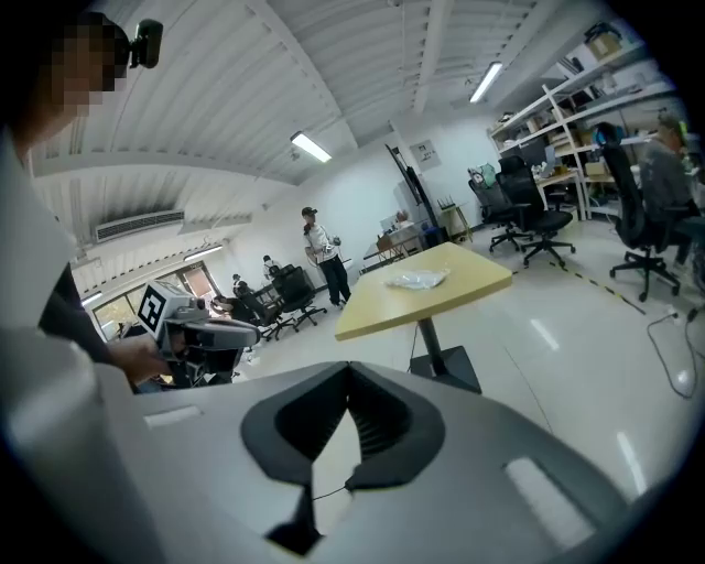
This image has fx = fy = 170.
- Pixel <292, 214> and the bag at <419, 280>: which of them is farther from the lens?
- pixel <292, 214>
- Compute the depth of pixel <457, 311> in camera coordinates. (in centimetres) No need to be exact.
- 138 cm
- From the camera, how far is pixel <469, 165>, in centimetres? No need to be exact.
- 266 cm
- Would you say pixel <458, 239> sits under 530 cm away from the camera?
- yep
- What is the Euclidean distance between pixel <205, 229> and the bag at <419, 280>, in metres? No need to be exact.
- 4.42 m
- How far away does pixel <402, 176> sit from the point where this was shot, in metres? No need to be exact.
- 3.19 m
